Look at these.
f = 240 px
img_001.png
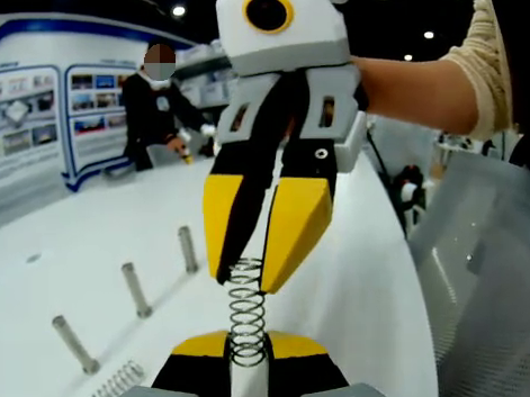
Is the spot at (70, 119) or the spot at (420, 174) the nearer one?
The spot at (420, 174)
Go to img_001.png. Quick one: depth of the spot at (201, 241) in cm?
35.5 cm
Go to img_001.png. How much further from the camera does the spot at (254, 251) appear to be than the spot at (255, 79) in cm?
17.5 cm
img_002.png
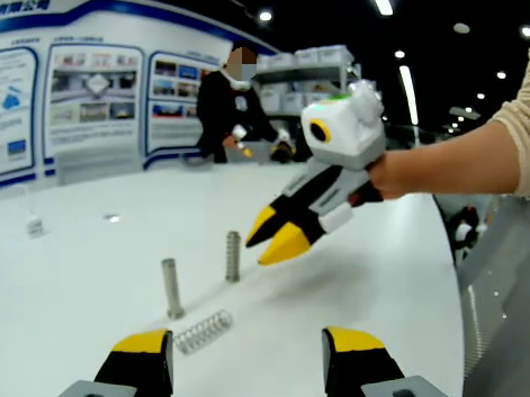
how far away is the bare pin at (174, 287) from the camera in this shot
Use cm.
17.9 cm
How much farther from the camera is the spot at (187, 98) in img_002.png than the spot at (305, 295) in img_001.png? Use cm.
207.8 cm
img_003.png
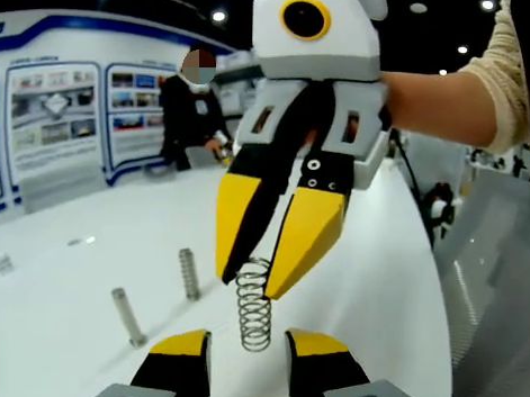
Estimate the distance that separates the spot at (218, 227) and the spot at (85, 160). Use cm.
224.4 cm
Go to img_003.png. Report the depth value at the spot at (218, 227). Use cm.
10.2 cm
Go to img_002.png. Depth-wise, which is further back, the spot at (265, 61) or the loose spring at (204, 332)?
The spot at (265, 61)
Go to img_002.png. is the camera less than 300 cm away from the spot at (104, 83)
Yes
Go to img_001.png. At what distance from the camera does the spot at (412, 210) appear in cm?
88.8 cm
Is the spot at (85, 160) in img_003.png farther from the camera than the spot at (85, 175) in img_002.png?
Yes
